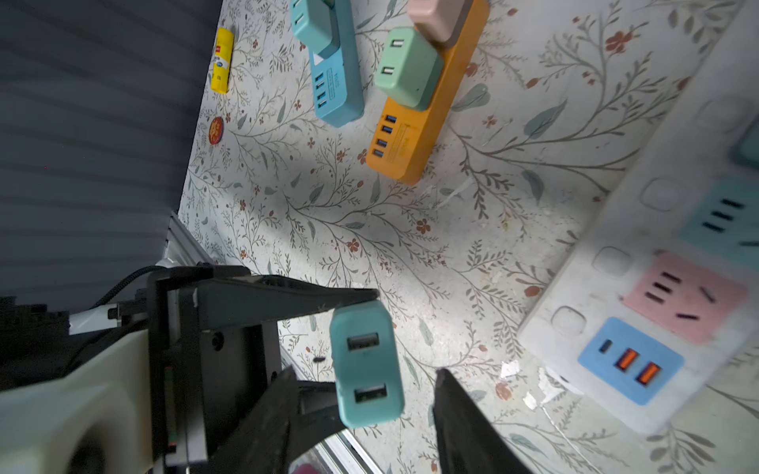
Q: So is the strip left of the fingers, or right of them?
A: Should be right.
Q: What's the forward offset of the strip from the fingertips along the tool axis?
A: Around 57 mm to go.
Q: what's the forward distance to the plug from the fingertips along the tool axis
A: Roughly 8 mm ahead of the tips.
